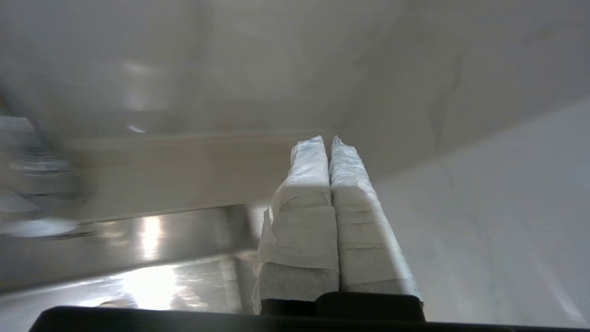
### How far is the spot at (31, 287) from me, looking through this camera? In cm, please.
49.2 cm

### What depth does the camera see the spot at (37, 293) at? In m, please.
0.498 m

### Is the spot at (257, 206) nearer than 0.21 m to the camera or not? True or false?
false

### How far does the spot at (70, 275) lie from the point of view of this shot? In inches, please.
20.0 in

